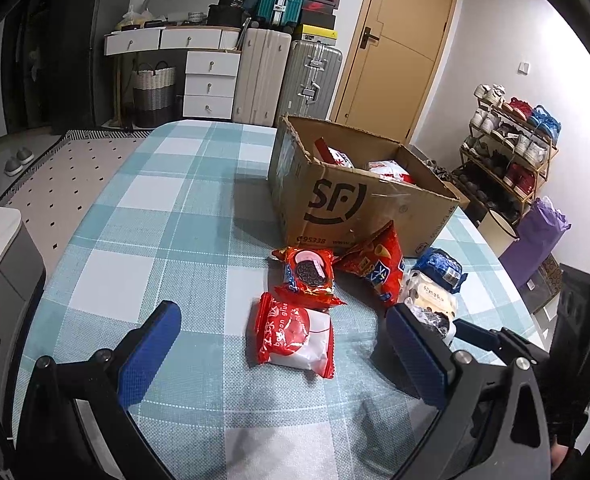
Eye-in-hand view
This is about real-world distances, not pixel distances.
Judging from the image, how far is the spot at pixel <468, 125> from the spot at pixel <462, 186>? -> About 0.93 meters
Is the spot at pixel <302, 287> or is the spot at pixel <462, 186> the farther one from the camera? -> The spot at pixel <462, 186>
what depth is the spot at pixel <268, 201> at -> About 0.42 meters
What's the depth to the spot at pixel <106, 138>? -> About 1.58 meters
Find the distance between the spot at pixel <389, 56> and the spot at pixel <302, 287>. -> About 3.33 meters
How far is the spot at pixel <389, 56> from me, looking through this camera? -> About 2.32 meters
